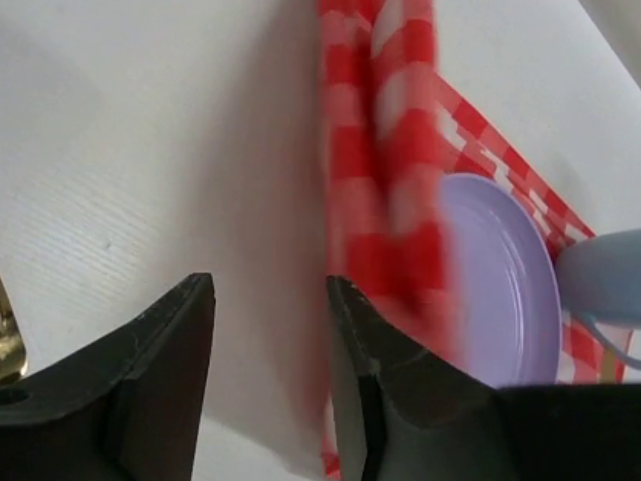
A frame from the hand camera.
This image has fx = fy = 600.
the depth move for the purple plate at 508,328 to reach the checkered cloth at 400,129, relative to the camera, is closer
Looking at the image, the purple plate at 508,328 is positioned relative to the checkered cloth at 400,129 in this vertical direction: down.
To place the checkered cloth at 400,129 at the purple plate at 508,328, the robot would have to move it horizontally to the right in the image.
